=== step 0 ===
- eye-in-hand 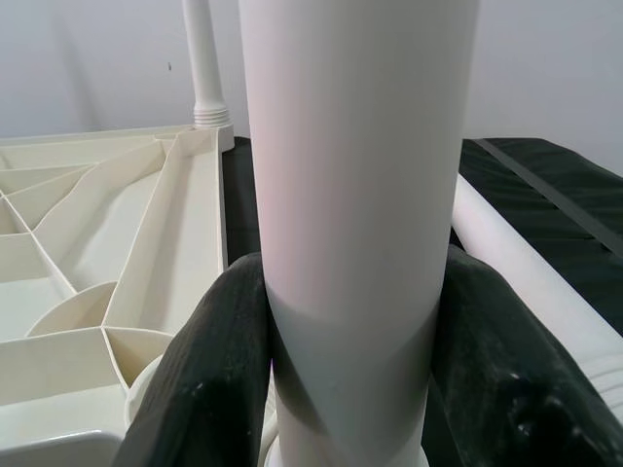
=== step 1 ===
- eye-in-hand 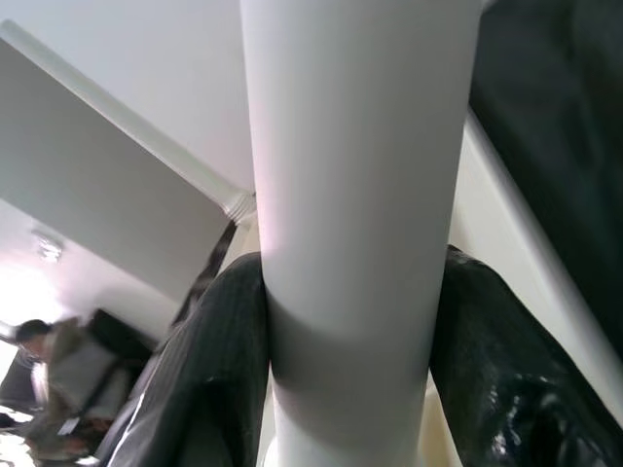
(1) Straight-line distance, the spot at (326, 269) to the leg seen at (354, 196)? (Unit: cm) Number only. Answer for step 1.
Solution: 1.4
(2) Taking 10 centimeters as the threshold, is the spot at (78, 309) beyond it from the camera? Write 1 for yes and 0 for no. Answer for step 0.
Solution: 1
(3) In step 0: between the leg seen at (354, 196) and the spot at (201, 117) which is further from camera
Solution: spot at (201, 117)
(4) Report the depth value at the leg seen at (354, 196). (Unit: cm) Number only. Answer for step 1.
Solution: 6.2
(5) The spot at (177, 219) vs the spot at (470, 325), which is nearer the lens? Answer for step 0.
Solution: spot at (470, 325)
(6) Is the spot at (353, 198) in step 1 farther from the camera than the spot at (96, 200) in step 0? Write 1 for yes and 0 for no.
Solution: 0
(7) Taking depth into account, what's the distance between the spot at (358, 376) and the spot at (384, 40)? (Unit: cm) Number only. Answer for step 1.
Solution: 5.8
